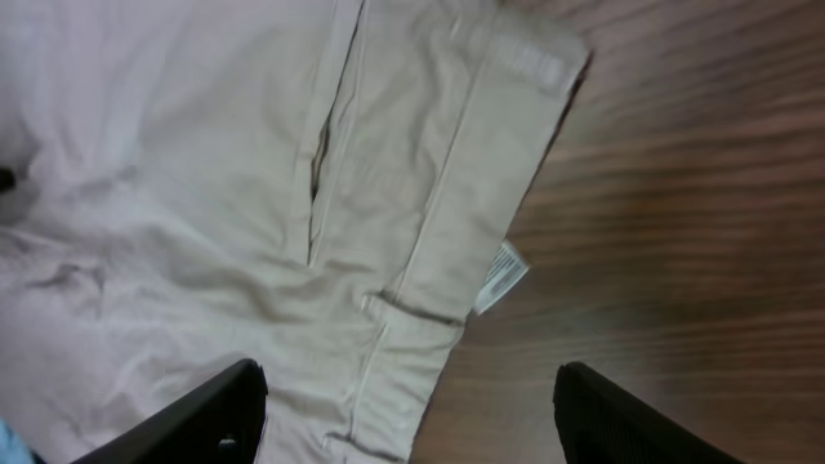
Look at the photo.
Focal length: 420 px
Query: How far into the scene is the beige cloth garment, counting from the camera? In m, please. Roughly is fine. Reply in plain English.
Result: Depth: 0.24m.
